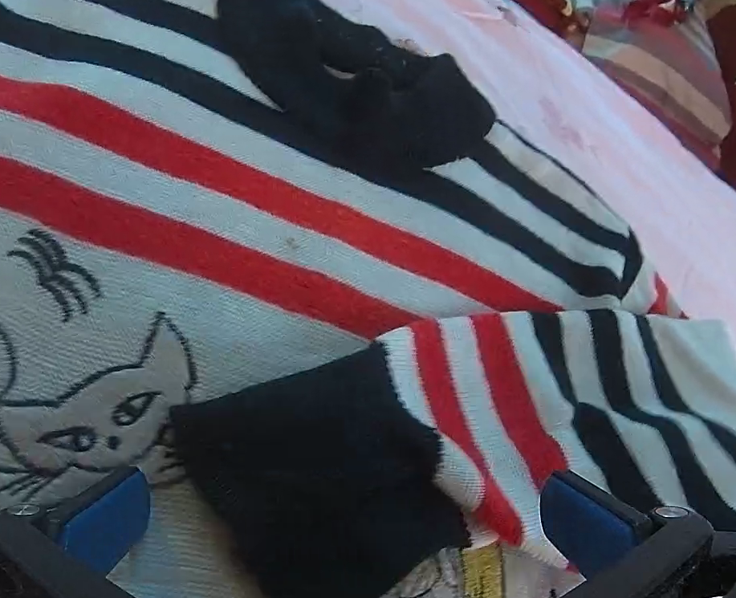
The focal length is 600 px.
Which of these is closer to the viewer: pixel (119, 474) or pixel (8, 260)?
pixel (119, 474)
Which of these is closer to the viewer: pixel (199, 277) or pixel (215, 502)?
pixel (215, 502)
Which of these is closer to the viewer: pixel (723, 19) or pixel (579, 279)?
pixel (579, 279)
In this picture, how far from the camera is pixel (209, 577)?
139 mm
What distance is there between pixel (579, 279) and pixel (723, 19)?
1900 mm
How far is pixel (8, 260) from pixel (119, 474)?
71 mm
